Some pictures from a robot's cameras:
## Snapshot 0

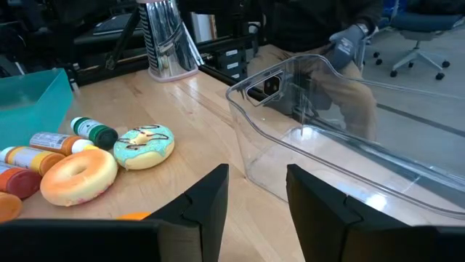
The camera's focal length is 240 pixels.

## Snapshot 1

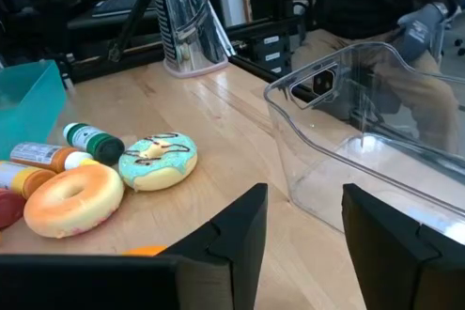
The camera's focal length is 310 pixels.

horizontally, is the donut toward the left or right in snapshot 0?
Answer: Left
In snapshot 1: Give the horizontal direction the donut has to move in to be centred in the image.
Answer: Right
